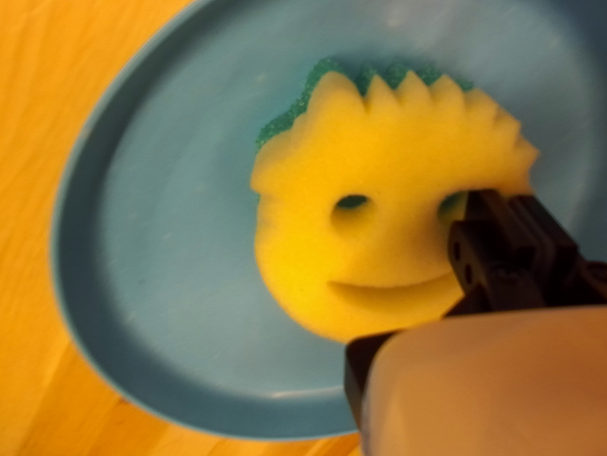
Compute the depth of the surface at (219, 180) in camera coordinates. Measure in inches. 6.9 inches
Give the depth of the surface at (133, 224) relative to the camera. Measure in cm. 17.8 centimeters
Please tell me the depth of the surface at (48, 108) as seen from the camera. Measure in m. 0.149 meters
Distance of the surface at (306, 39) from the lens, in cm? 15.0 centimeters
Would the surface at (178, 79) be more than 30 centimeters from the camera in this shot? No
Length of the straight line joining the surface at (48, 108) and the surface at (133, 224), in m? 0.050 meters
